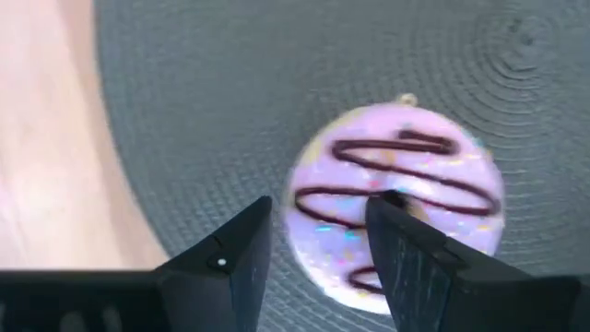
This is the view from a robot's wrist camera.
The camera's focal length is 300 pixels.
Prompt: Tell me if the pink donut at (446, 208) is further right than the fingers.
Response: Yes

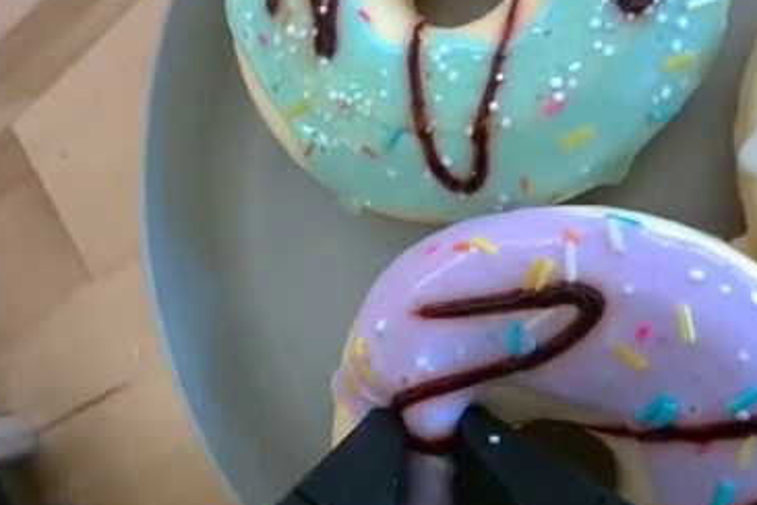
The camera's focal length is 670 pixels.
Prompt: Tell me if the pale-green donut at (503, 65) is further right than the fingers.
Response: Yes

